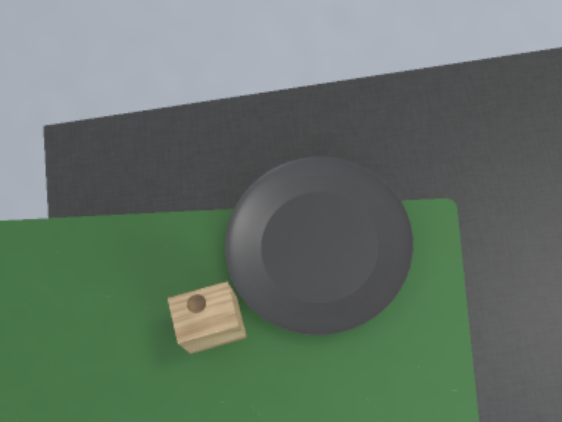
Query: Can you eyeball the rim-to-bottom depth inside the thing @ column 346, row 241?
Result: About 1.7 centimeters.
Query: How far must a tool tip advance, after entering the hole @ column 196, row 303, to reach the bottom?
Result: About 2.2 centimeters.
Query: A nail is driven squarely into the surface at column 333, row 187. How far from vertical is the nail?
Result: About 13°.
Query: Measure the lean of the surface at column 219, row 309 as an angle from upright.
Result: About 90°.
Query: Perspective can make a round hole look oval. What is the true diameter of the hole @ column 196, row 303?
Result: About 2.5 centimeters.
